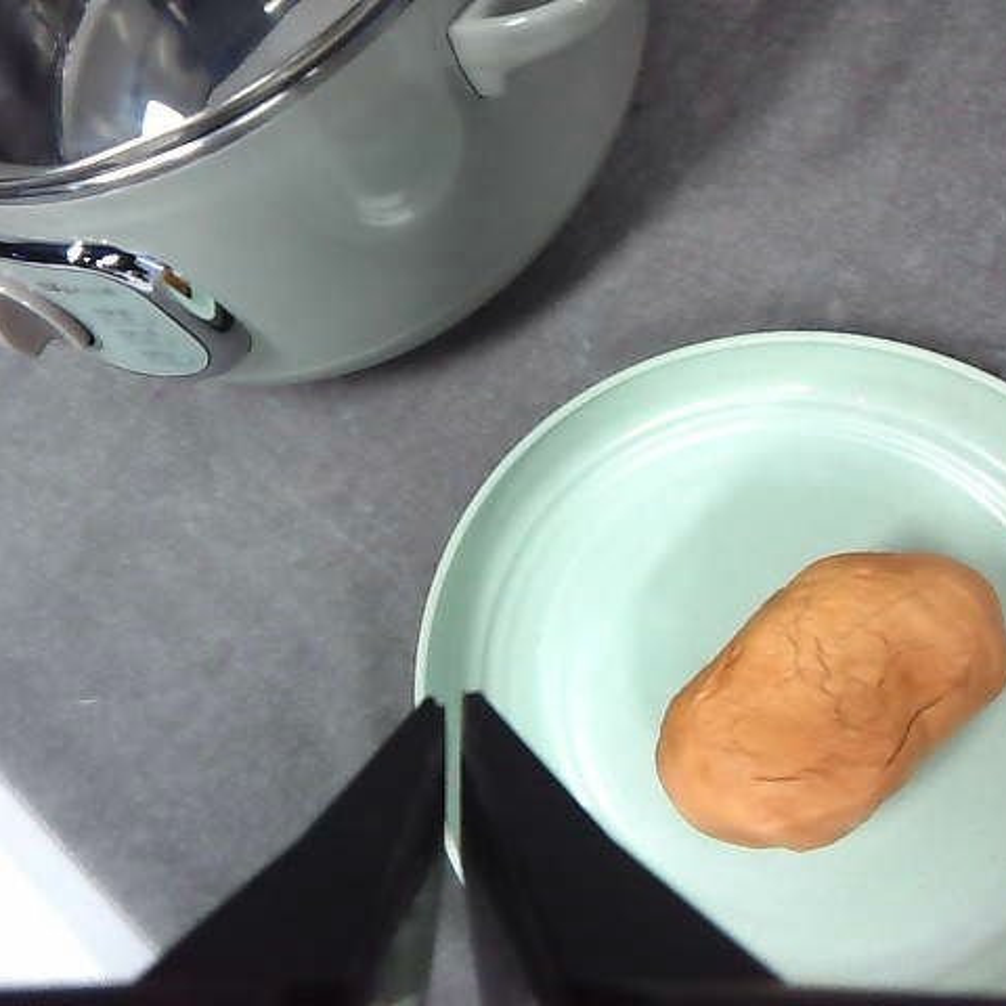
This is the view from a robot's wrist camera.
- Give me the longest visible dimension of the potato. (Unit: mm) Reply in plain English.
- close to 88 mm
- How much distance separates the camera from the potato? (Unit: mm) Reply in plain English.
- It's about 214 mm away.
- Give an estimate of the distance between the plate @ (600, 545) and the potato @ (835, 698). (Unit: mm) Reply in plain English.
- It comes to 96 mm.
